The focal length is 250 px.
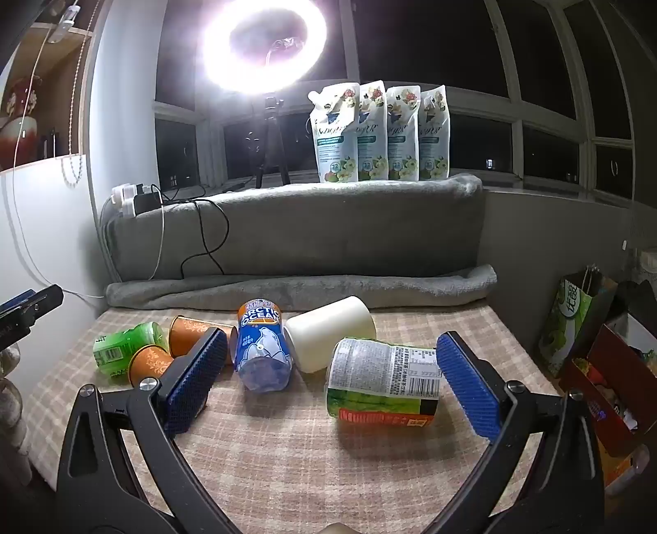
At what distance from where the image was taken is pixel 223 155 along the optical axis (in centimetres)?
111.8

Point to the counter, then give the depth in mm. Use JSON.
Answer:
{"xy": [288, 452], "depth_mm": 184}

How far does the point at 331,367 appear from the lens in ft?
0.652

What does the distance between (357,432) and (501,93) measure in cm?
156.0

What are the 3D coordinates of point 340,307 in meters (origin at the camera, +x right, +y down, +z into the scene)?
(0.012, 0.057, 0.300)

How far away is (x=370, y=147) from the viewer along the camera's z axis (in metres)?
0.482

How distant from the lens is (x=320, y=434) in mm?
204

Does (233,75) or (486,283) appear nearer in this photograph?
(486,283)

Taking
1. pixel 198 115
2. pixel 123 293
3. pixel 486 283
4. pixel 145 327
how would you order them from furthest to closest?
pixel 198 115 > pixel 123 293 > pixel 486 283 > pixel 145 327

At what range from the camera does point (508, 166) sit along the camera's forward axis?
1064 mm

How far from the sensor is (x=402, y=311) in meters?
0.393

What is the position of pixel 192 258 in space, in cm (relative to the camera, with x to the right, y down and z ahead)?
(-27.1, -0.3, 44.7)

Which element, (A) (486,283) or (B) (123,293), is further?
(B) (123,293)

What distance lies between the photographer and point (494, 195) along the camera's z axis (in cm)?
38.2

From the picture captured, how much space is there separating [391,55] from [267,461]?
4.668 ft

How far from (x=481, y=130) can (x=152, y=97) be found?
1.474 meters

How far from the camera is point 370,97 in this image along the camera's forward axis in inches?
17.74
